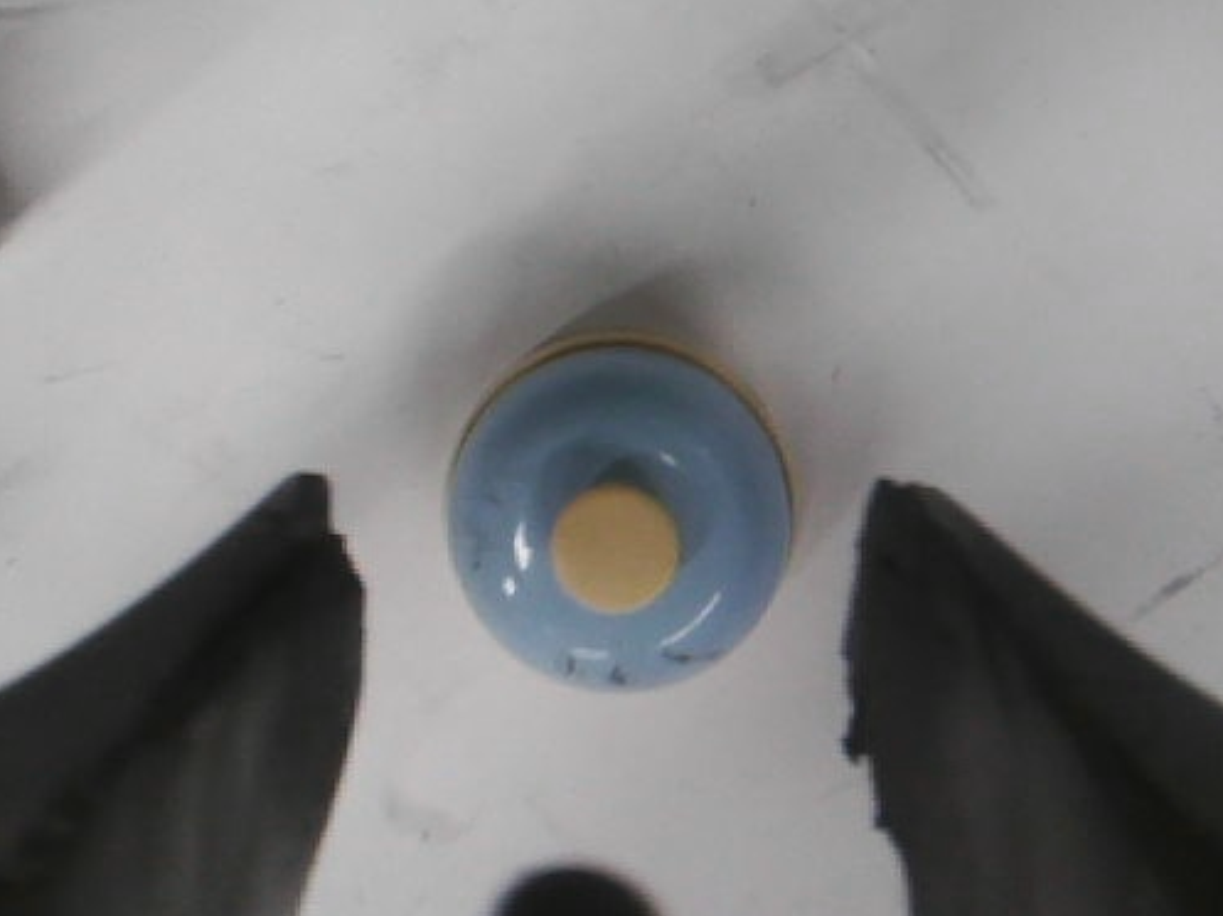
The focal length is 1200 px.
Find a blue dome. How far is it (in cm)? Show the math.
Location: (633, 417)
Endpoints: (621, 345), (621, 688)
Size in pixels = 688 - 345 = 343 px
Actual size ≈ 5.1 cm
Distance from the camera = focal length · actual size / size in pixels = 1200 · 5.1 / 343 = 17.8 cm
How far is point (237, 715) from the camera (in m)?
0.09
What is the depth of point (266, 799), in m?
0.10
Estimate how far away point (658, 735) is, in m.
0.21
